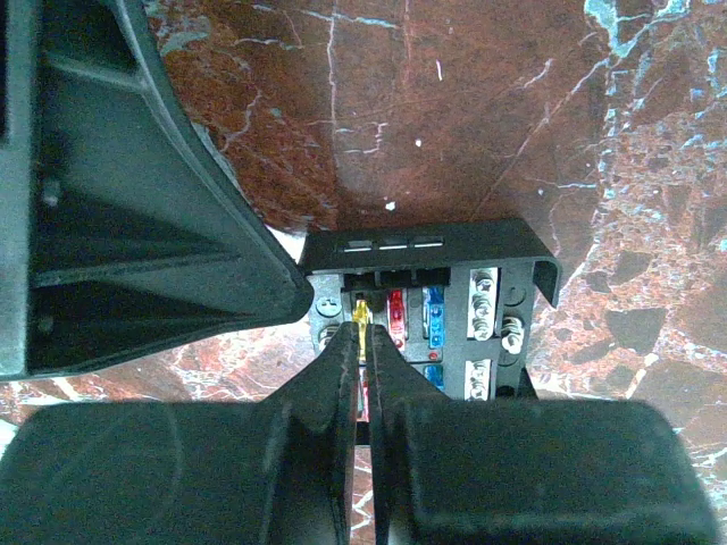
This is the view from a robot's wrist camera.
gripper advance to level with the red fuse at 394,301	1.0 cm
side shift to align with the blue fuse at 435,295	2.9 cm right
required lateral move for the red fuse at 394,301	right
